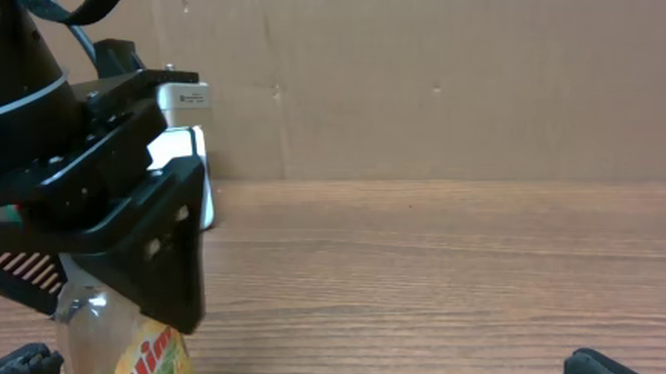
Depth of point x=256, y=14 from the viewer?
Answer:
approx. 581 millimetres
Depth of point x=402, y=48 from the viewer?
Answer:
approx. 569 millimetres
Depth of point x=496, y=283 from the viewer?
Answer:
approx. 426 millimetres
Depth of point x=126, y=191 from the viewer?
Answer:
approx. 188 millimetres
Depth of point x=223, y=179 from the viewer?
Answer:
approx. 679 millimetres
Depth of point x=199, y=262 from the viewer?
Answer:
approx. 226 millimetres
